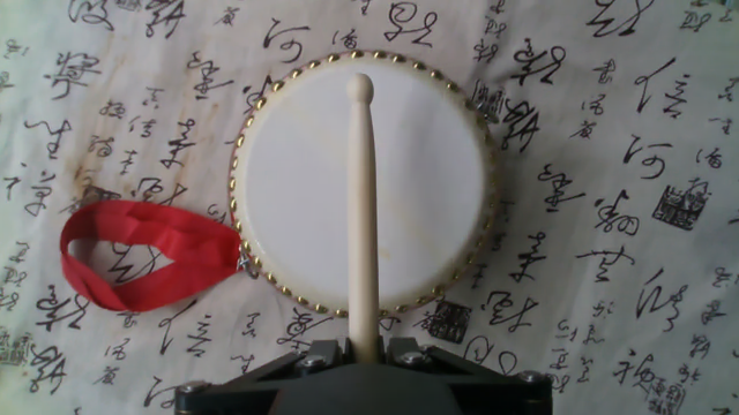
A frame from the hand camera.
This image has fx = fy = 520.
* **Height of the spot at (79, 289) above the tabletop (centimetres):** 1.8
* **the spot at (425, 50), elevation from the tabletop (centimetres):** 0.0
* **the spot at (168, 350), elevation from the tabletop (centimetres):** 0.0
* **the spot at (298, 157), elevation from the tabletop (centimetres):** 11.3
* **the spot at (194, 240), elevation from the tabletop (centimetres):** 2.0
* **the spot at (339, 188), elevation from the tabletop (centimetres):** 11.4
